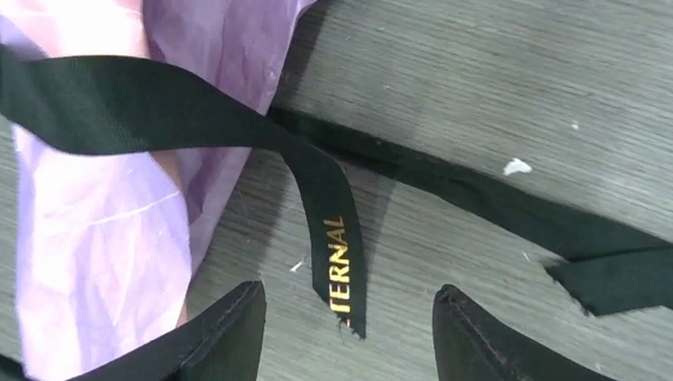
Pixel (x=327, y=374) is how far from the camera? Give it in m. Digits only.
0.243
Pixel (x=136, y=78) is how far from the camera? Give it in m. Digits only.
0.133
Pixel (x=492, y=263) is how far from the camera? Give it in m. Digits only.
0.218
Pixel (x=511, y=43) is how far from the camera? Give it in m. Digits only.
0.206
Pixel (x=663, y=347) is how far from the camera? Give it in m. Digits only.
0.204
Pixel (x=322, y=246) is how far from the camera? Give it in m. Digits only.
0.230
